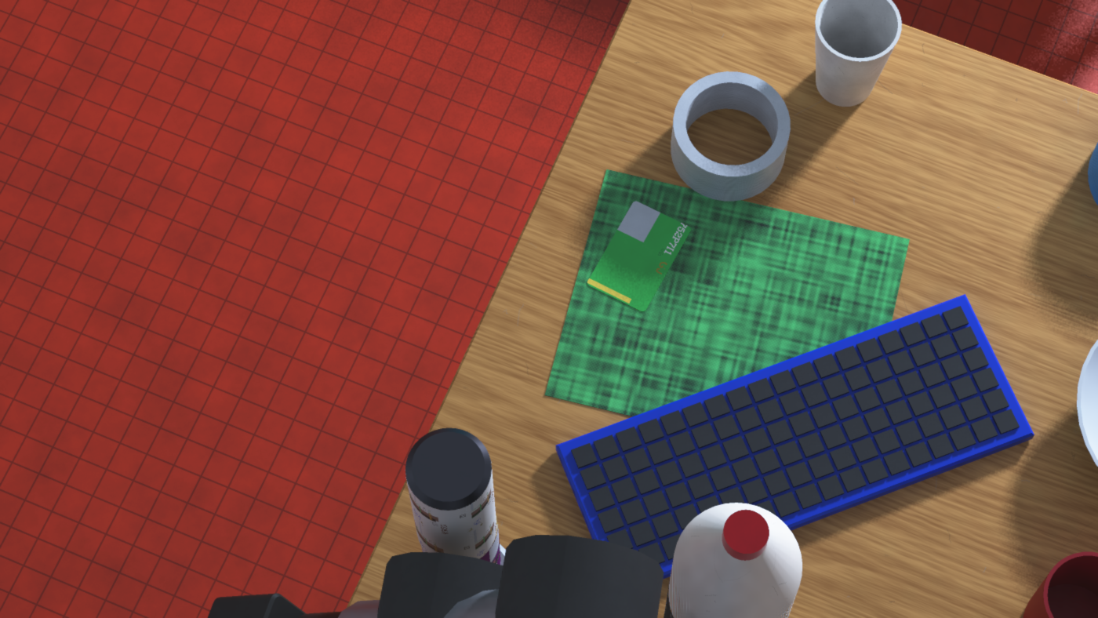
The cup at <856, 39> lies at a distance from the keyboard at <802, 433> of about 0.4 m.
The can at <452, 493> lies at a distance from the point at <971, 407> of about 0.6 m.
The point at <642, 415> lies at a distance from the point at <939, 274> of about 0.3 m.
The point at <899, 5> lies at a distance from the point at <811, 428> of about 1.0 m.
The point at <612, 388> lies at a distance from the point at <444, 48> of about 0.9 m.
Of the pair the can at <452, 493> and the keyboard at <802, 433>, the one farther out is the keyboard.
In this image, the depth of the point at <939, 274> is roughly 1.9 m.
